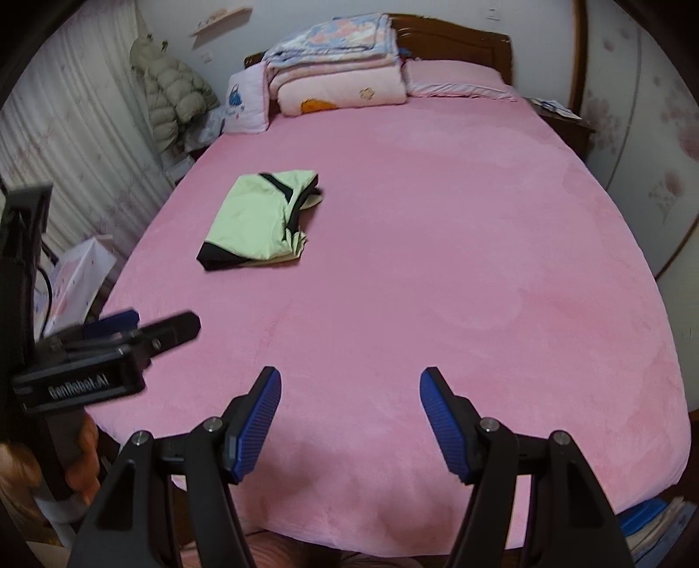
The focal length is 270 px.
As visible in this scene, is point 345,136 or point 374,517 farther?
point 345,136

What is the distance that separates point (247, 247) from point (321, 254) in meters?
0.166

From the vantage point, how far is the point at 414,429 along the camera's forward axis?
34.9 centimetres

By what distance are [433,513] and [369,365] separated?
0.816 ft

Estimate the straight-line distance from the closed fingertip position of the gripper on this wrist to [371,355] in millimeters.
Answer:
296

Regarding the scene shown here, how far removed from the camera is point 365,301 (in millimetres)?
476

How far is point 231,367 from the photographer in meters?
0.449

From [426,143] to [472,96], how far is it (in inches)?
28.15

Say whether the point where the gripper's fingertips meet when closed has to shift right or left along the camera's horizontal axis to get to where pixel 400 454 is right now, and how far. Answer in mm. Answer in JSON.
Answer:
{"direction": "right", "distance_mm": 68}

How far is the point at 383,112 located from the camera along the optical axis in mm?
973

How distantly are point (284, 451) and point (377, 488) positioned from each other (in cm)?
14.7

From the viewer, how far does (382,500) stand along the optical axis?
29.9 centimetres

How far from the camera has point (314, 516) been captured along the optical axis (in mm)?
297

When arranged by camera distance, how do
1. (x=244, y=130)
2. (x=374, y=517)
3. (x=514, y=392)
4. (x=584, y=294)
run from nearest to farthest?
(x=374, y=517)
(x=514, y=392)
(x=584, y=294)
(x=244, y=130)

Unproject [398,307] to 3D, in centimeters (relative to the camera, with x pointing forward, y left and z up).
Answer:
(45.8, -8.1, -0.8)

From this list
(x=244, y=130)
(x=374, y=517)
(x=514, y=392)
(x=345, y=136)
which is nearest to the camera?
(x=374, y=517)

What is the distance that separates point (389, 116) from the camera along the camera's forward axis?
0.940 m

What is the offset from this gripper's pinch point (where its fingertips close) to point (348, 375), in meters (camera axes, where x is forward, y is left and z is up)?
(0.280, 0.006, -0.076)

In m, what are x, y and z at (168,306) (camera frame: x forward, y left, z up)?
(0.570, 0.459, -0.008)

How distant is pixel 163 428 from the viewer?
398 millimetres

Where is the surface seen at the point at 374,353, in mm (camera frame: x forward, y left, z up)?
(421, -36, -80)

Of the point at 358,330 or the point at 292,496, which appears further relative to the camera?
the point at 358,330

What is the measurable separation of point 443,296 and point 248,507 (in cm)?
48.1

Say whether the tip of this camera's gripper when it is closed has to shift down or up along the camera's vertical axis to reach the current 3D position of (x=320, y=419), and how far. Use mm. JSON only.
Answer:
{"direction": "down", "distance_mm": 137}

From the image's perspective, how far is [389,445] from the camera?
342mm

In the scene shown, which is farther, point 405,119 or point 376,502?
point 405,119

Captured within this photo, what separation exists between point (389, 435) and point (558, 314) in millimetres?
368
